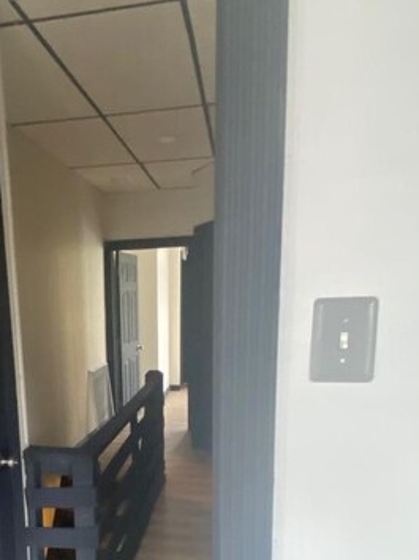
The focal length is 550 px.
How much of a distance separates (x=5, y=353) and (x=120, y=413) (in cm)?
120

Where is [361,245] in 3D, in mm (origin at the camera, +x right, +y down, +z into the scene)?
(227, -37, 962)

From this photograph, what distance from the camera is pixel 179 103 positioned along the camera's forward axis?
3.22m

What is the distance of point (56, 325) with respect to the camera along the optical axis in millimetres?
3643

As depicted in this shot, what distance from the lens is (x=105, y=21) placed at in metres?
2.28

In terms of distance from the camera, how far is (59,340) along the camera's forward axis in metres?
3.66

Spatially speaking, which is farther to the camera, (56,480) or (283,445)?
(56,480)

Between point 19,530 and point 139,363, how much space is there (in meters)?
5.12

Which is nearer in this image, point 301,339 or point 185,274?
point 301,339

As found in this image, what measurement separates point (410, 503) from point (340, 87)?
661mm

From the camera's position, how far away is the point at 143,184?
520cm

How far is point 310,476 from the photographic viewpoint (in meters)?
0.94

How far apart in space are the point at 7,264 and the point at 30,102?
1122mm

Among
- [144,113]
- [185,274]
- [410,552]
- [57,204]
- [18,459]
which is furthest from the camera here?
[185,274]

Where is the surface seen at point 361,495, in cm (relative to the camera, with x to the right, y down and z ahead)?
(26, 37, 94)

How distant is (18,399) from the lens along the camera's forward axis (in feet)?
7.15

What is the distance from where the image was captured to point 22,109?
310 cm

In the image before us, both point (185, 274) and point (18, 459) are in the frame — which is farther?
point (185, 274)

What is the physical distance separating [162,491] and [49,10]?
3.23m

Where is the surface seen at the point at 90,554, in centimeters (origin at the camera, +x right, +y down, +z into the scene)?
(-50, 119, 217)

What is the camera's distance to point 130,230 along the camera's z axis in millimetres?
5480

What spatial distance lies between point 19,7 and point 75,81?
0.68m

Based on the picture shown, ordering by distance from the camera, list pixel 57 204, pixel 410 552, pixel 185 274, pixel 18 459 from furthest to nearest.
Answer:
1. pixel 185 274
2. pixel 57 204
3. pixel 18 459
4. pixel 410 552
